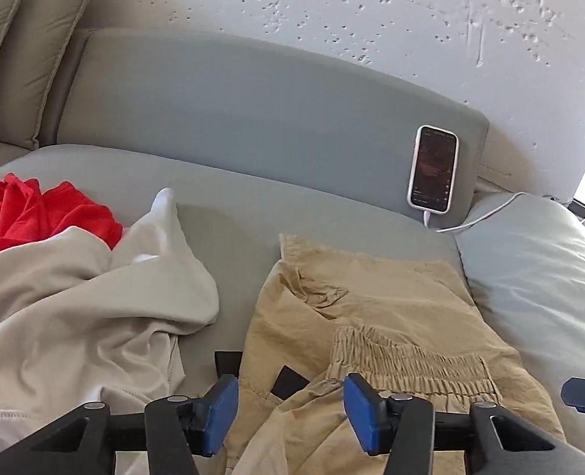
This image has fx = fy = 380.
**Find a beige garment. Give the pixel, then the depth in inches.**
(48, 309), 7 inches

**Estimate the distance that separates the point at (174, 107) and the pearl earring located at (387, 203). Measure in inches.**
Pearl earring not found.

**Tell me how far into the scene the point at (291, 354) sits, measured from the camera. Measure in inches.**
10 inches.

**What's the distance to the point at (219, 78) from the camera position in inches?**
27 inches.

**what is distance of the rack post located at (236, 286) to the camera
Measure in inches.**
No rack post visible.

**What is the depth value of the grey sofa seat located at (233, 217) in inches?**
21 inches.

